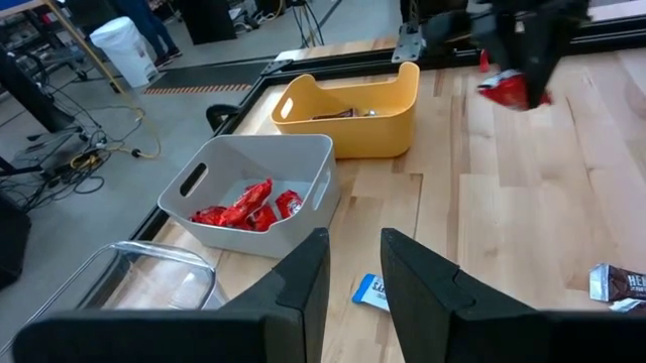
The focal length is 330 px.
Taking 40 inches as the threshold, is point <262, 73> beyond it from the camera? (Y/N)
N
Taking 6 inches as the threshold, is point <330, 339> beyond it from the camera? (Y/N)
Y
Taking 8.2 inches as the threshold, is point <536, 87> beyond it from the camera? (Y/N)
Y
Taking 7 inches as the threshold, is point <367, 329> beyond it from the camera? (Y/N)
Y
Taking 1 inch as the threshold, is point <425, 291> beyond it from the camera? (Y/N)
Y
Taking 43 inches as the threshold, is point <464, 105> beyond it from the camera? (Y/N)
N
